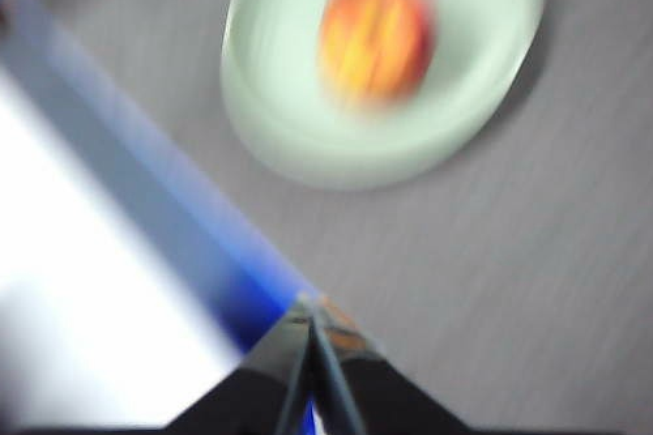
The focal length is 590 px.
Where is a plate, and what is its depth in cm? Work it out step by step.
Position in the image: (278, 111)
Edge pixels: (222, 39), (533, 39)
Apparent span = 533 - 222 = 311 px
True span ~ 21.0 cm
Depth = focal length * true span / apparent span = 590 * 21.0 / 311 = 39.8 cm
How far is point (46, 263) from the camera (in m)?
0.400
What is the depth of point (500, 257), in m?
0.335
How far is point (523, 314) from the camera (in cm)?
32.1
